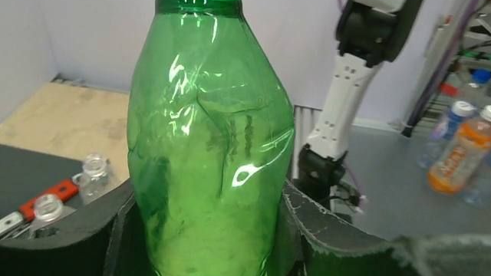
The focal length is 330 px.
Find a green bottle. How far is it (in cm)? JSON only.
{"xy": [211, 123], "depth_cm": 9.0}
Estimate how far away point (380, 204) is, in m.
0.71
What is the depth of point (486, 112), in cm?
62.3
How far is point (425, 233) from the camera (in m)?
0.66
